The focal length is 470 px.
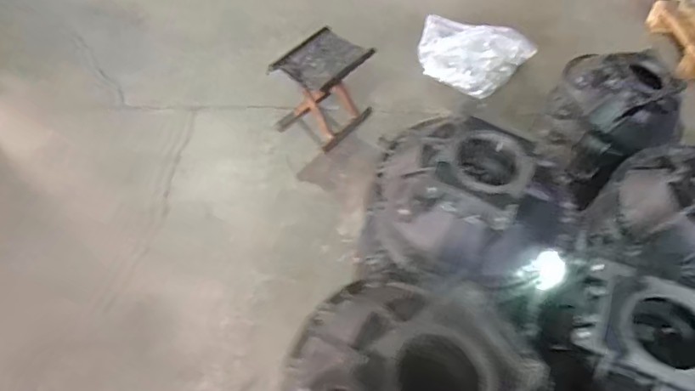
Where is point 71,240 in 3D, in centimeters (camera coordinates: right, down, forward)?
(-107.9, 17.5, 185.5)

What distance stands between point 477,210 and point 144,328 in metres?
1.135

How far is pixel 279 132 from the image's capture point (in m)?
1.905

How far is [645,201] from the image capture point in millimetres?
966

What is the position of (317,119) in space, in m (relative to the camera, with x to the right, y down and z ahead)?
(-0.119, -0.300, 1.867)

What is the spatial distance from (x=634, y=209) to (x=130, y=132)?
1.819 metres

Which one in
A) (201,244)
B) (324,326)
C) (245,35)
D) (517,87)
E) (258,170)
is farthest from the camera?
(245,35)

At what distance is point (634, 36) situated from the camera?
223.3 cm

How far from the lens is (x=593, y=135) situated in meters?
1.408

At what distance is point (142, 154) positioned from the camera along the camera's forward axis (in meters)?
1.905

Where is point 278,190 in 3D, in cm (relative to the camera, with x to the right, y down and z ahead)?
(-25.6, -1.7, 175.0)

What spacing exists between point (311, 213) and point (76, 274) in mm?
1067

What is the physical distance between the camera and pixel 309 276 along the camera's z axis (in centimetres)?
162.4

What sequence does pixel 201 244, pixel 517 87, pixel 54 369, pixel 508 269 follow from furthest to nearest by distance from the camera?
pixel 517 87 → pixel 201 244 → pixel 54 369 → pixel 508 269

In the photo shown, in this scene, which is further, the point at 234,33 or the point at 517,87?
the point at 234,33

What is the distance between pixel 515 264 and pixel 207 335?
978 mm

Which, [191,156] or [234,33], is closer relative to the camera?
[191,156]

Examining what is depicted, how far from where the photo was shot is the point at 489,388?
60.4 cm

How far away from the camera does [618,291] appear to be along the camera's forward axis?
76.9cm

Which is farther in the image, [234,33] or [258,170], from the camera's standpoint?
[234,33]

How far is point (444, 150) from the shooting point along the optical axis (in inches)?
35.09

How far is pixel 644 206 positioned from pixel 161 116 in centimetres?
176.7

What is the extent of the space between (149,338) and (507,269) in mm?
1121
